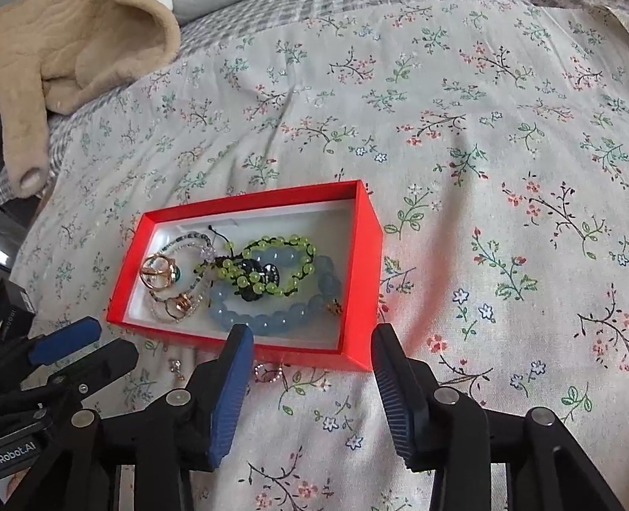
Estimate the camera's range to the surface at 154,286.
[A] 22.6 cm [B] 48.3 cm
[A]
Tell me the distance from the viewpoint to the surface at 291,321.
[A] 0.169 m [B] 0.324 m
[A]
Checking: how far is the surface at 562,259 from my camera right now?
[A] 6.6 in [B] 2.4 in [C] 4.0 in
[A]
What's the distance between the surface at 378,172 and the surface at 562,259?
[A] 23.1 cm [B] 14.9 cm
[B]
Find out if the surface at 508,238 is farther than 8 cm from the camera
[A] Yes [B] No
[A]
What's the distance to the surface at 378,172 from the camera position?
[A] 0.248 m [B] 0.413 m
[A]
